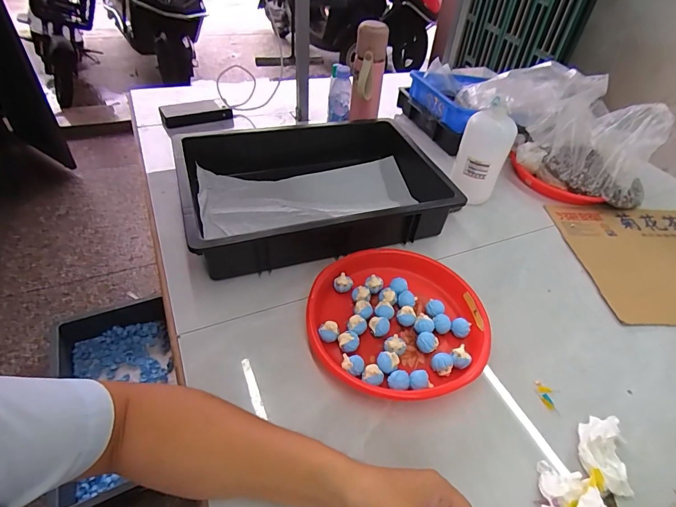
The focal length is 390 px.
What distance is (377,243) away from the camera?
2.115ft

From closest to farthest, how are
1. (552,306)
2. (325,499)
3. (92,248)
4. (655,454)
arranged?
(325,499)
(655,454)
(552,306)
(92,248)

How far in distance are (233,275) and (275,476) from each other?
1.013ft

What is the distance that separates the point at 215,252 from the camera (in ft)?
1.759

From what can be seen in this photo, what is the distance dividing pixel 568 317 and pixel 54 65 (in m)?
2.708

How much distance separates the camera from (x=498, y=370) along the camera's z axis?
20.47 inches

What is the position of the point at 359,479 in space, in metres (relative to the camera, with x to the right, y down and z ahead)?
(0.020, 0.200, 0.343)

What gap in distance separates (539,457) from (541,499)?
0.147 ft

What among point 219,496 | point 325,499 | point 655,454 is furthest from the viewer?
point 655,454

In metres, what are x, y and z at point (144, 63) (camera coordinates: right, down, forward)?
(-1.173, -1.158, 2.415)

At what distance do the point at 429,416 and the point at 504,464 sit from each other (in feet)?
0.314

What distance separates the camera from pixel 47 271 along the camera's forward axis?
147.0 cm

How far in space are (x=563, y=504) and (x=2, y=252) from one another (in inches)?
74.79

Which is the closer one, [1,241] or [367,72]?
[367,72]

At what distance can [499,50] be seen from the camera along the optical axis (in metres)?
2.221

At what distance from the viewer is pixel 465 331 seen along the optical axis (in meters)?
0.545

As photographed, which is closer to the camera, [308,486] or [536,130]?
[308,486]

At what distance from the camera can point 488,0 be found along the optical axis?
2.251 meters

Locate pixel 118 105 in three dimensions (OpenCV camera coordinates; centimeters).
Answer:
(-126.2, -85.4, 229.6)

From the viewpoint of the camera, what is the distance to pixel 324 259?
0.642 metres

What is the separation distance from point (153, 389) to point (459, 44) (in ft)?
9.170

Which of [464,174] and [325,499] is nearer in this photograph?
[325,499]

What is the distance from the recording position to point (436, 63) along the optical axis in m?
1.013
